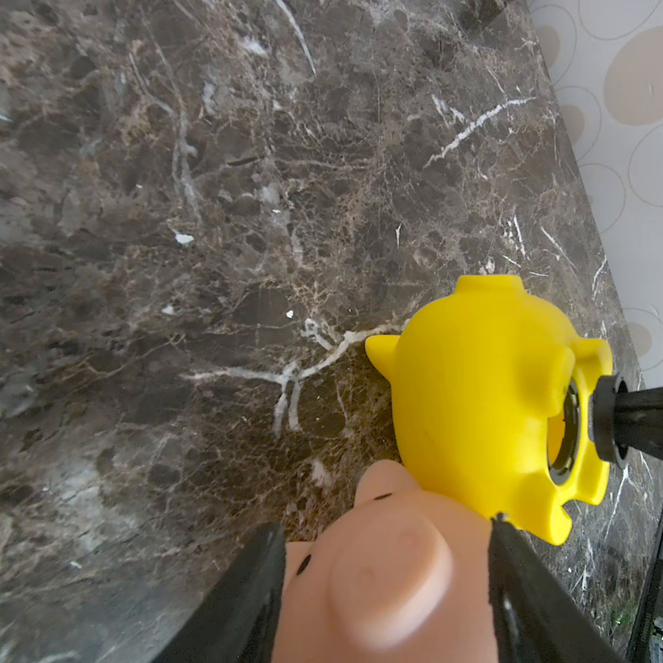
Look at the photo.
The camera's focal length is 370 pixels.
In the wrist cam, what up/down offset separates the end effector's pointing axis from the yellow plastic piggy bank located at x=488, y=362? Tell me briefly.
Target offset 0.9 cm up.
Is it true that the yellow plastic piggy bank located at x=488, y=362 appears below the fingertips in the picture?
No.
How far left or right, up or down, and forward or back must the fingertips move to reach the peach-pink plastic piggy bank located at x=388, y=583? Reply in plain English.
Roughly 0.1 cm to the right, 1.9 cm down and 0.1 cm forward.
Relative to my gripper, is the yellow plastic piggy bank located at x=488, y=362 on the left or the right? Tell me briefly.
Right, that's it.
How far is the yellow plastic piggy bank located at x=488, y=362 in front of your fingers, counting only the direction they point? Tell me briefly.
Estimated 6.8 cm.
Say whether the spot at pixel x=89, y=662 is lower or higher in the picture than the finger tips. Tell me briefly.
The spot at pixel x=89, y=662 is lower in the picture.
